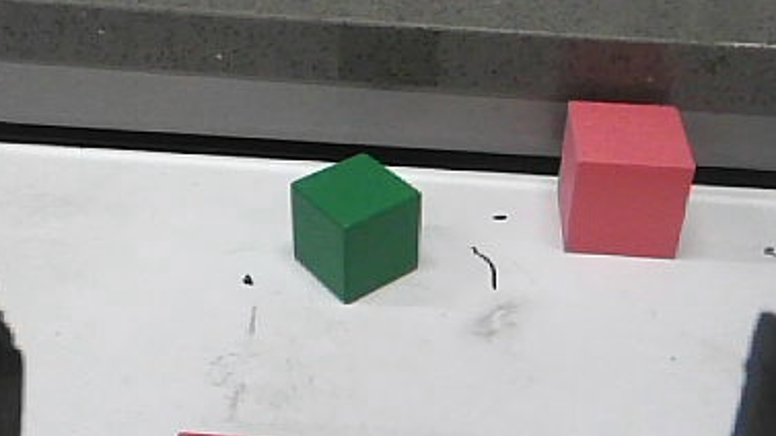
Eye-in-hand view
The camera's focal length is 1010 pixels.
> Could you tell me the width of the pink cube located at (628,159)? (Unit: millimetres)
66 mm
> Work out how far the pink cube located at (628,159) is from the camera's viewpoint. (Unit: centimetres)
51.0 cm
